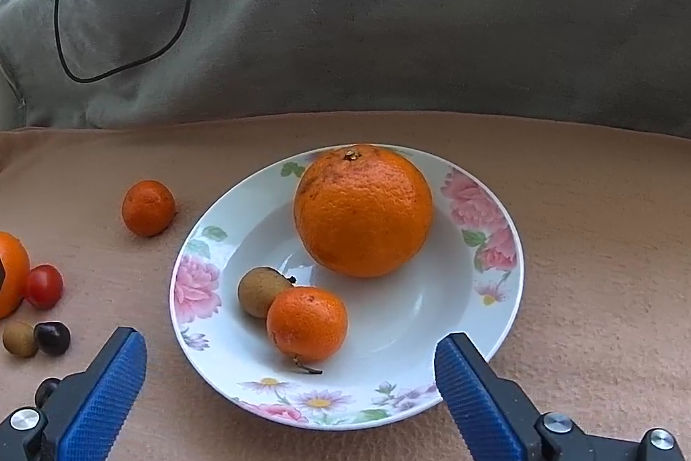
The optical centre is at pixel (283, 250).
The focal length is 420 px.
- What is the 3D position of the mandarin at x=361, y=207 relative to the camera, given as x, y, z in m with axes x right, y down, z forward?
= (0.033, -0.007, 0.186)
